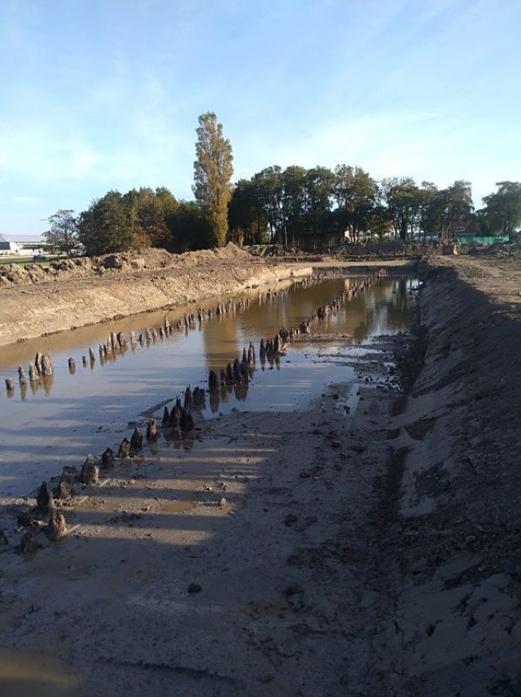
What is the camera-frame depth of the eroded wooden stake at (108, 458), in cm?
880.5
